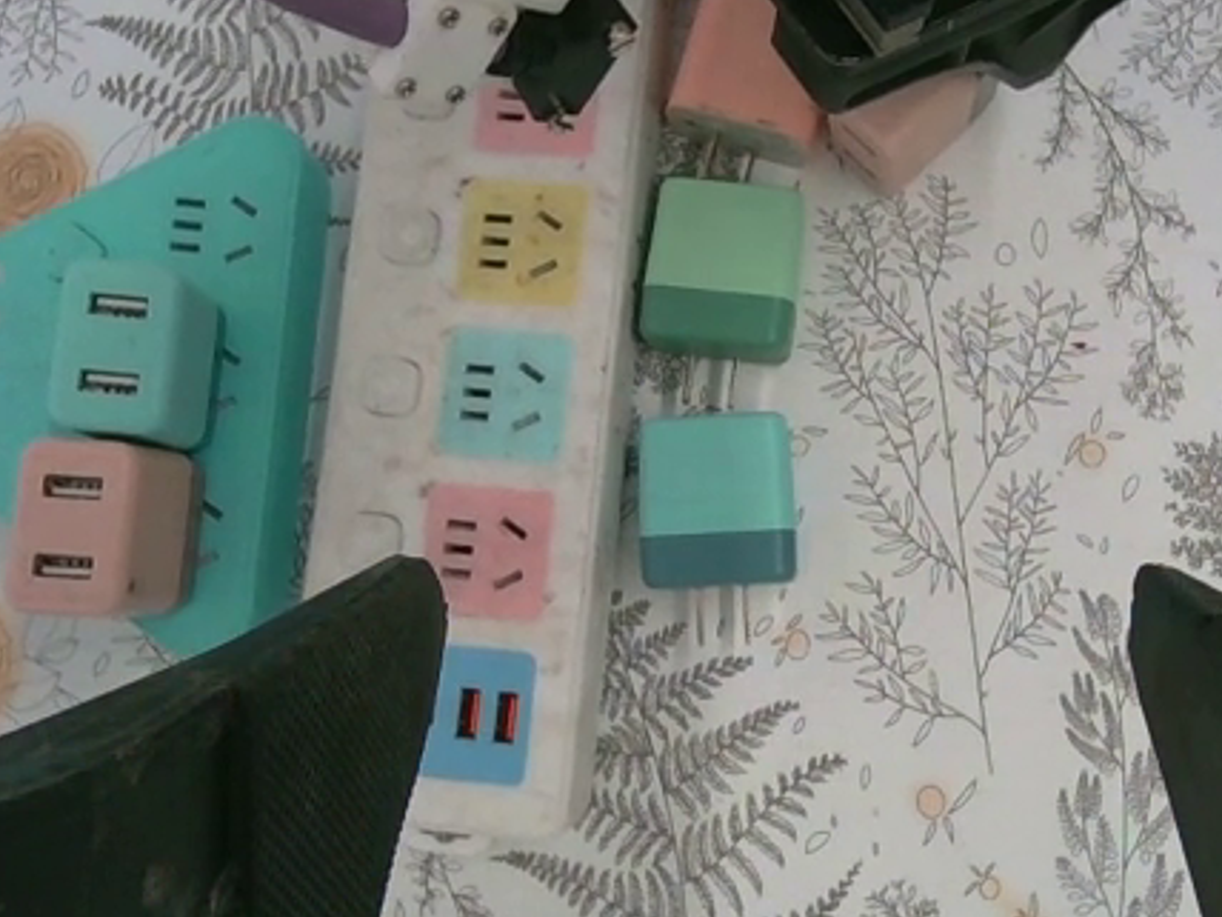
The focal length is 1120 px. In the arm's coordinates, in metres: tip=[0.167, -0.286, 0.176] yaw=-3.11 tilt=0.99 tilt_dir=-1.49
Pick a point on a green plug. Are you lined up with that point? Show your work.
Green plug: pixel (729, 272)
Spot straight below the gripper: (831, 582)
Offset right in the image ≈ -0.026 m
Offset up in the image ≈ 0.083 m
Image right, in the arm's axes = (cos(yaw), sin(yaw)) = (cos(-3.11), sin(-3.11)) = (-1.000, -0.032)
Image up, in the arm's axes = (-sin(yaw), cos(yaw)) = (0.032, -1.000)
Move = offset right × image right + offset up × image up = -0.026 × (-1.000, -0.032) + 0.083 × (0.032, -1.000) = (0.029, -0.082) m
Goal = tip + move = (0.167, -0.286) + (0.029, -0.082) = (0.196, -0.368) m
Length of the move = √(0.029² + (-0.082)²) = 0.087 m
Lined up (within 0.02 m)? 0.087 ≥ 0.02, so no
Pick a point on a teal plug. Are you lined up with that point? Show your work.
Teal plug: pixel (718, 495)
Spot straight below the gripper: (831, 582)
Offset right in the image ≈ -0.028 m
Offset up in the image ≈ 0.022 m
Image right, in the arm's axes = (cos(yaw), sin(yaw)) = (cos(-3.11), sin(-3.11)) = (-1.000, -0.032)
Image up, in the arm's axes = (-sin(yaw), cos(yaw)) = (0.032, -1.000)
Move = offset right × image right + offset up × image up = -0.028 × (-1.000, -0.032) + 0.022 × (0.032, -1.000) = (0.029, -0.021) m
Goal = tip + move = (0.167, -0.286) + (0.029, -0.021) = (0.196, -0.307) m
Length of the move = √(0.029² + (-0.021)²) = 0.036 m
Lined up (within 0.02 m)? 0.036 ≥ 0.02, so no
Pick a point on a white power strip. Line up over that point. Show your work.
White power strip: pixel (512, 389)
Spot straight below the gripper: (831, 582)
Offset right in the image ≈ -0.083 m
Offset up in the image ≈ 0.051 m
Image right, in the arm's axes = (cos(yaw), sin(yaw)) = (cos(-3.11), sin(-3.11)) = (-1.000, -0.032)
Image up, in the arm's axes = (-sin(yaw), cos(yaw)) = (0.032, -1.000)
Move = offset right × image right + offset up × image up = -0.083 × (-1.000, -0.032) + 0.051 × (0.032, -1.000) = (0.085, -0.048) m
Goal = tip + move = (0.167, -0.286) + (0.085, -0.048) = (0.252, -0.334) m
Length of the move = √(0.085² + (-0.048)²) = 0.098 m
Lined up before the move (within 0.02 m)? 0.098 ≥ 0.02, so no
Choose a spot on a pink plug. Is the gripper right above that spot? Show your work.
Pink plug: pixel (95, 524)
Spot straight below the gripper: (831, 582)
Offset right in the image ≈ -0.163 m
Offset up in the image ≈ 0.012 m
Image right, in the arm's axes = (cos(yaw), sin(yaw)) = (cos(-3.11), sin(-3.11)) = (-1.000, -0.032)
Image up, in the arm's axes = (-sin(yaw), cos(yaw)) = (0.032, -1.000)
Move = offset right × image right + offset up × image up = -0.163 × (-1.000, -0.032) + 0.012 × (0.032, -1.000) = (0.163, -0.007) m
Goal = tip + move = (0.167, -0.286) + (0.163, -0.007) = (0.330, -0.293) m
Length of the move = √(0.163² + (-0.007)²) = 0.163 m
Lined up (within 0.02 m)? 0.163 ≥ 0.02, so no
